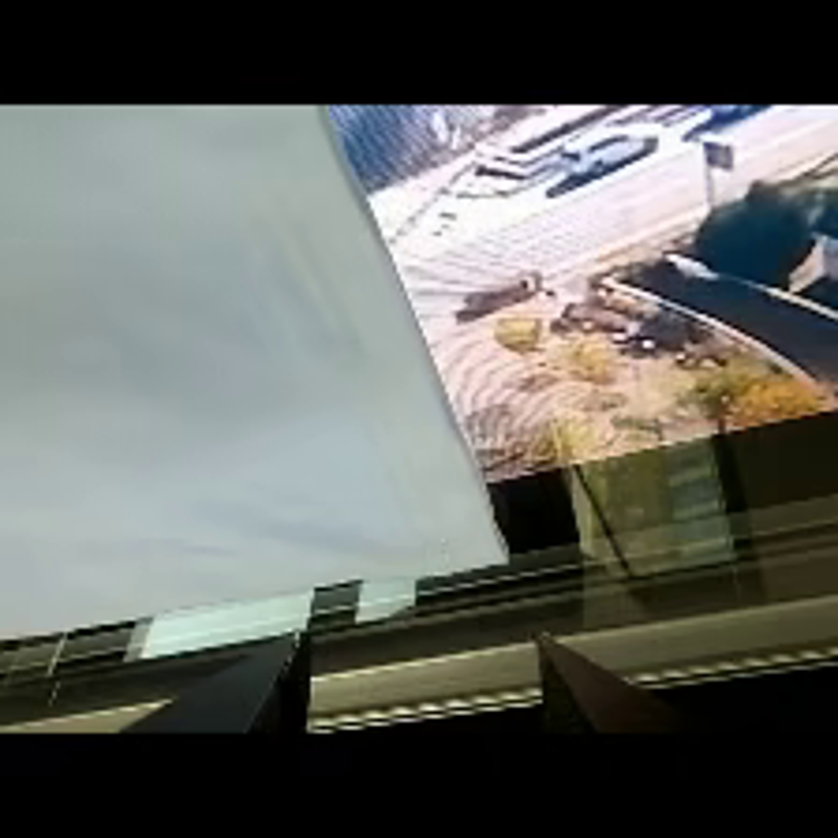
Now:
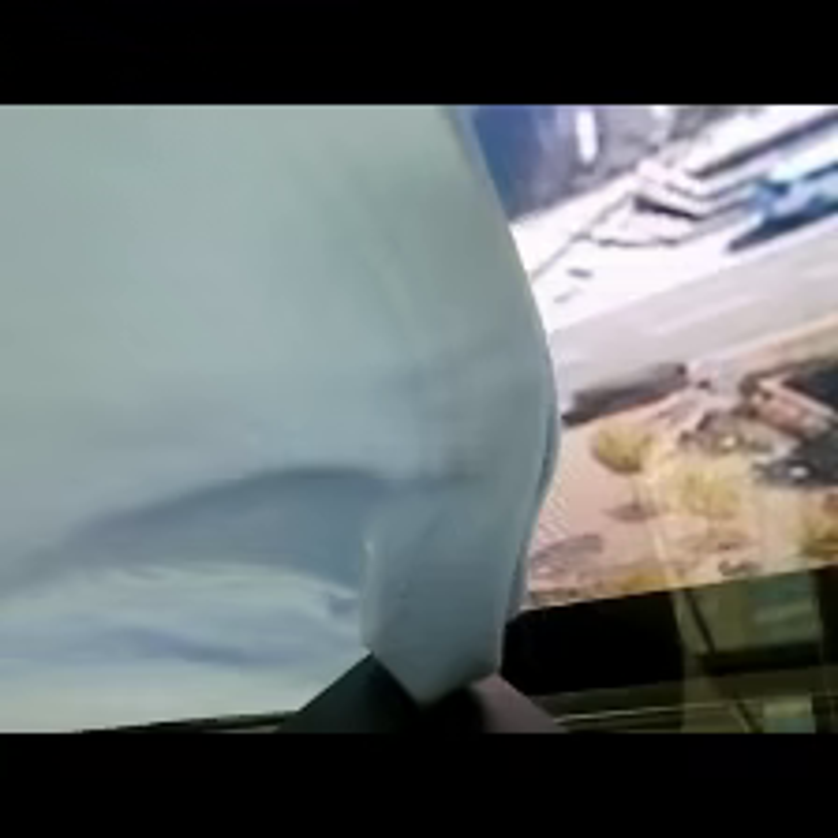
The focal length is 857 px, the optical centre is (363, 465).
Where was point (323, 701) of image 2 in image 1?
on the gripper
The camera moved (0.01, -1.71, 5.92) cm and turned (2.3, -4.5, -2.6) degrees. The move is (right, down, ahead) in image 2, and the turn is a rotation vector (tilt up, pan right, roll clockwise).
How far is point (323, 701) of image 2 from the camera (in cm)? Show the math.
In image 1: it moves with the camera, so can't triangulate
Depth ≈ 14.9 cm
